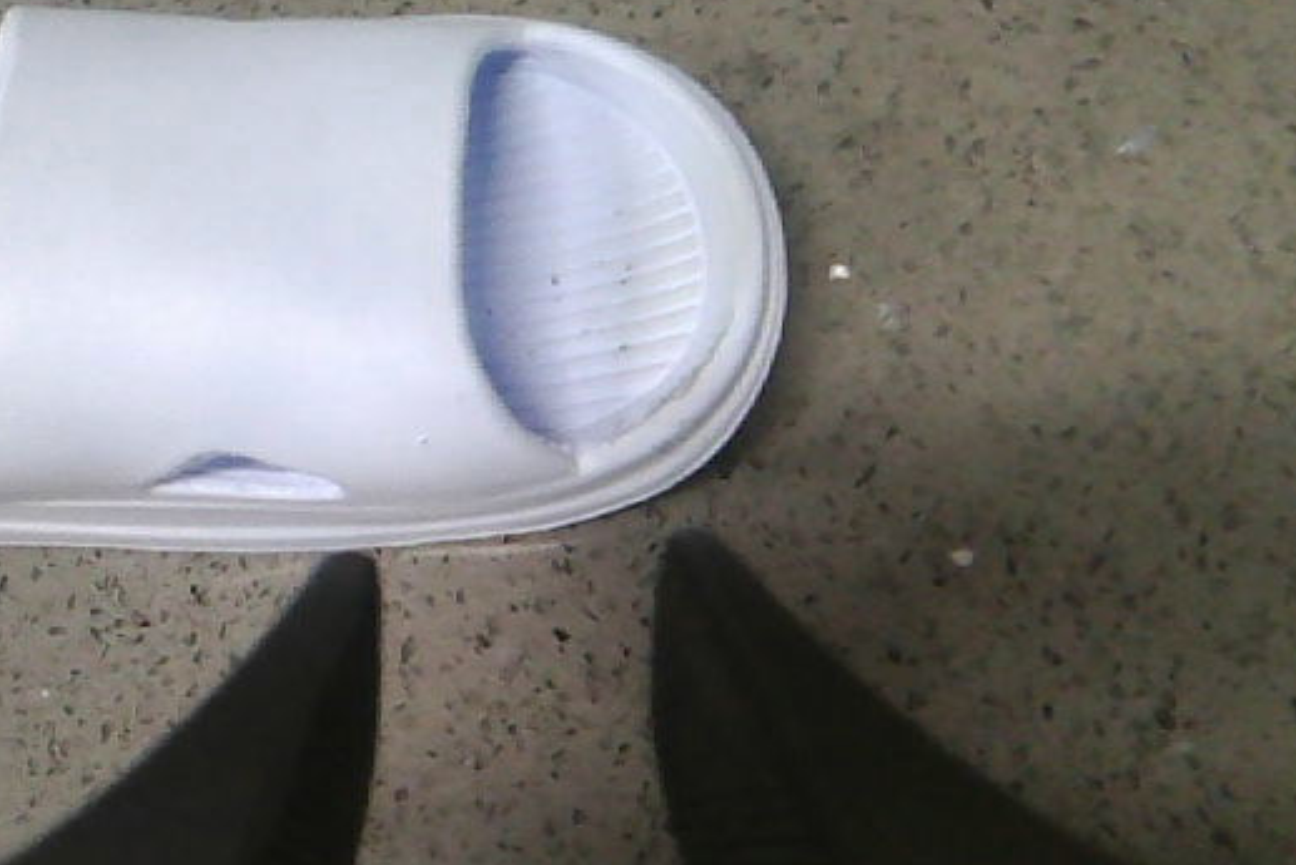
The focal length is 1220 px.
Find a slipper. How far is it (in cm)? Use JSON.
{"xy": [179, 282], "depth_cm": 18.5}
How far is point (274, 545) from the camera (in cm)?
21.4
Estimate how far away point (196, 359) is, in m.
0.183
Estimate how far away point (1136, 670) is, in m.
0.182
